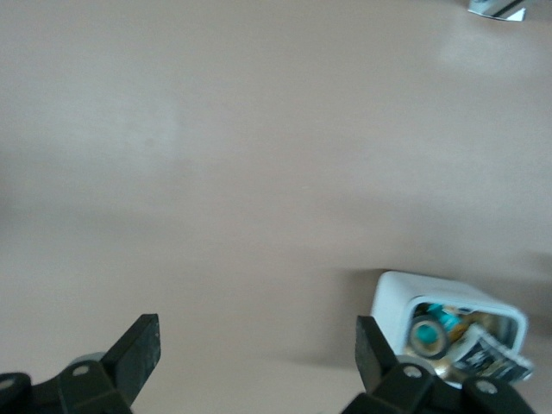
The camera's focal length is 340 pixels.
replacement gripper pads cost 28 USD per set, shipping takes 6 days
**Question:** distance camera the spot at (428, 336)
**Answer:** About 39.2cm.

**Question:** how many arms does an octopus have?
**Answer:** eight

**Question:** how far between the open bin at (392, 310) and the spot at (428, 336)
**Answer:** About 5.1cm.

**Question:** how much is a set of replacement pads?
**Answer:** 28 USD

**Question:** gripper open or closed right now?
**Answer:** open

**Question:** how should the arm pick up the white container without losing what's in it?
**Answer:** grip the sides, keep it level

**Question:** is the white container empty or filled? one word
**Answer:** filled

**Question:** Estimate how far from the lens the point at (230, 35) is.
**Answer:** About 46.3cm.

